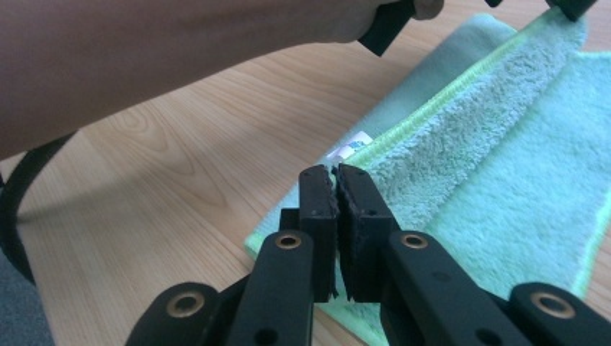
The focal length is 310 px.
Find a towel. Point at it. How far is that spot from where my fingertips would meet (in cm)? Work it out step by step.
Where the fingertips would meet: pixel (329, 191), depth ≈ 11.2 cm
Towel: pixel (486, 166), depth ≈ 16.6 cm
Forward = object depth − fingertip depth = 16.6 − 11.2 = 5.4 cm
Right of the fingertips ≈ 8.8 cm
Down from the fingertips ≈ -1.0 cm
Straight-line distance = √(forward² + right² + down²) = √(5.4² + 8.8² + (-1.0)²) = 10.4 cm
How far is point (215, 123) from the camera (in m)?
0.240
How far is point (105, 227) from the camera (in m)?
0.186
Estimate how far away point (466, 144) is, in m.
0.161
